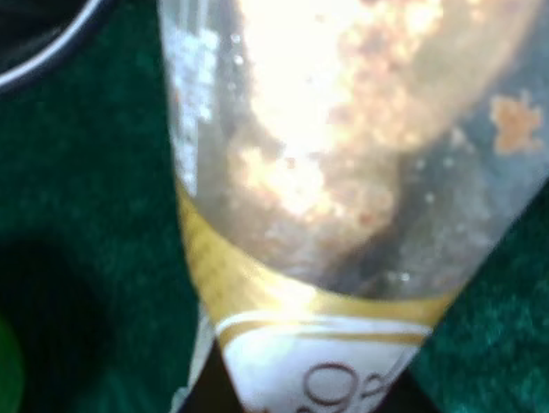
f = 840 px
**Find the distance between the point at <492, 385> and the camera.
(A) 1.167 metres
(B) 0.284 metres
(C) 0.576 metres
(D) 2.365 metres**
(B)

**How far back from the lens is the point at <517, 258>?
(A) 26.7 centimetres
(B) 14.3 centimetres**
(A)

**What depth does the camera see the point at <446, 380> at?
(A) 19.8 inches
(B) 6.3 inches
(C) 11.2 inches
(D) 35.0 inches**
(C)

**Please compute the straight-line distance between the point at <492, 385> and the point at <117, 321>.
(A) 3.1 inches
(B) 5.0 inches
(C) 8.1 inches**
(B)

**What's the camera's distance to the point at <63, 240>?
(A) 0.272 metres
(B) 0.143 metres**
(A)

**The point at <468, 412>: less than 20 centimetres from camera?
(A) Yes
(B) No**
(B)

